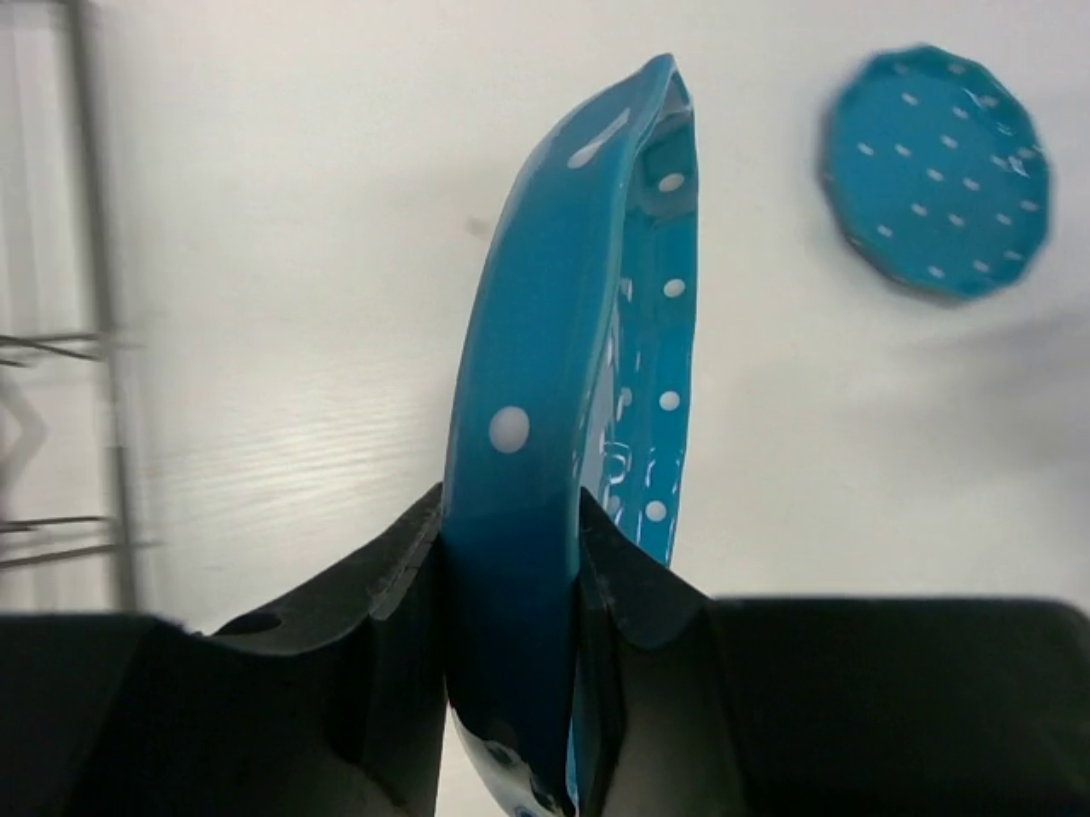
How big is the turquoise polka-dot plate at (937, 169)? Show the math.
Actual span ≈ 18.8 cm
Edge pixels: (849, 87), (1027, 265)
Span in the image = sqrt((1027 - 849)^2 + (265 - 87)^2) = 252 px
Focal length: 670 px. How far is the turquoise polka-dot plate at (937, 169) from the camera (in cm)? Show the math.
Distance = focal length * actual span / span in the image = 670 * 18.8 / 252 = 50.0 cm
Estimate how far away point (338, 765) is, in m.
0.063
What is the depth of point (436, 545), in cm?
10.8
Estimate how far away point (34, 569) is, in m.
0.335
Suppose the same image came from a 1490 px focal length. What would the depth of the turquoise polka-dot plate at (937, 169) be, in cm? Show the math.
Distance = focal length * actual span / span in the image = 1490 * 18.8 / 252 = 111.2 cm
